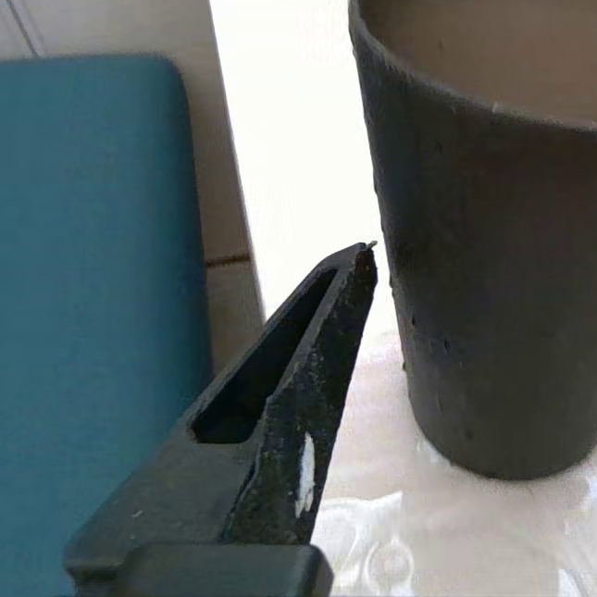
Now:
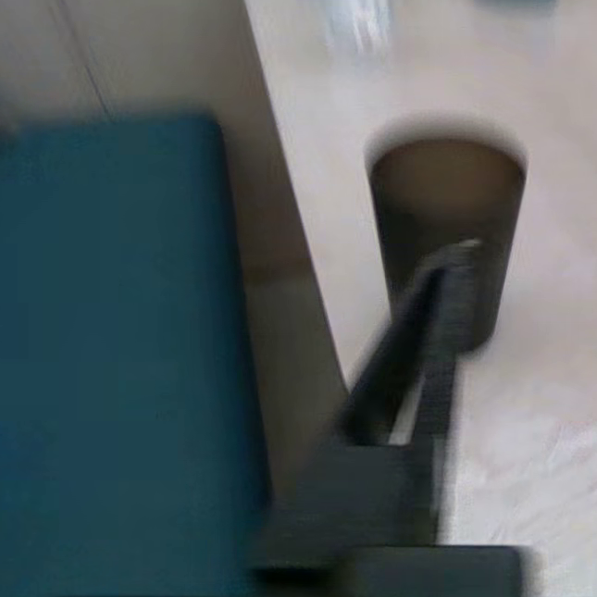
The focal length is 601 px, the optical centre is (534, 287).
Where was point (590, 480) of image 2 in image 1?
out of view
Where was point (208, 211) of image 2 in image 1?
[160, 183]
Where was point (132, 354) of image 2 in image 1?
[42, 375]
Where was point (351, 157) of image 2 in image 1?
[332, 85]
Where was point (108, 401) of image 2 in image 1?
out of view
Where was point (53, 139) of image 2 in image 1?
out of view
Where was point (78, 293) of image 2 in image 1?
out of view
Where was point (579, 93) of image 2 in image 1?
out of view
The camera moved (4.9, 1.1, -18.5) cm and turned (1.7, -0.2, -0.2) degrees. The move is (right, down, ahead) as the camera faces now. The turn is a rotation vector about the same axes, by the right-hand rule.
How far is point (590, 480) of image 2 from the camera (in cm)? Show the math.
Match in image 1: out of view, so can't triangulate
Depth by eye ≈ 30.9 cm
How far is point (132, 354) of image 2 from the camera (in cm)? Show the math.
Match in image 1: (42, 375)
Lens distortion: too large to triangulate
Depth by eye ≈ 68.0 cm
